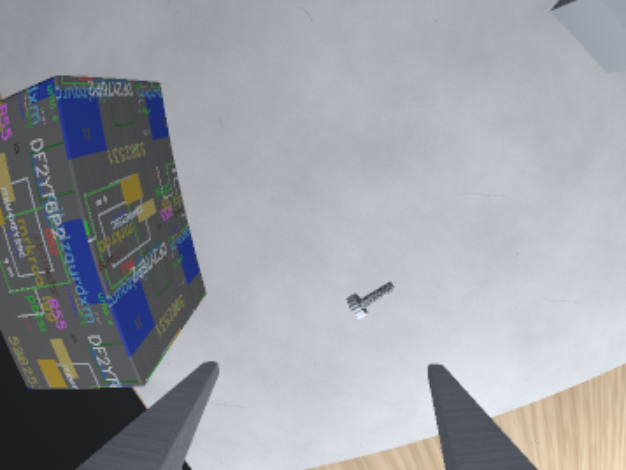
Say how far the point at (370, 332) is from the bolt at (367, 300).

2.3 cm

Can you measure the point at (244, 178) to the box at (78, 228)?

9.0 cm

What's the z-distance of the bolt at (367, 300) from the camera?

20.3 cm

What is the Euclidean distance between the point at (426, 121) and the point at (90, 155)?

13.8 cm

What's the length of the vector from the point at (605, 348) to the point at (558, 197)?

10.3 cm

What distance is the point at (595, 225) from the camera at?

19.1 cm

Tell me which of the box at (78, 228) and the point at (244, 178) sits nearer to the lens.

the box at (78, 228)

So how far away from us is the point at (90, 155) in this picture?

12.9 cm

